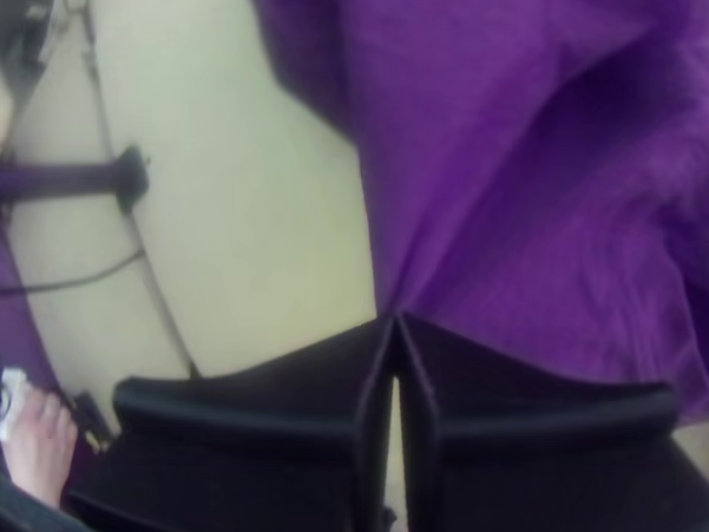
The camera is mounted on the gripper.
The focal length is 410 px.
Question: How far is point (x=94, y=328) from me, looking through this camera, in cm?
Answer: About 40.7 cm.

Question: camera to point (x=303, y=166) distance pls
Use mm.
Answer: I'd say 254 mm.

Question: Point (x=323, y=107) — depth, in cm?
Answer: It's about 23.8 cm away.

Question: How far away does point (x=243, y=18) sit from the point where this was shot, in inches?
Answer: Its depth is about 9.8 in.

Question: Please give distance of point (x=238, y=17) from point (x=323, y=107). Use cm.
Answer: I get 10.9 cm.

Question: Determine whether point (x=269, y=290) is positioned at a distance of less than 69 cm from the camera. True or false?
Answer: true

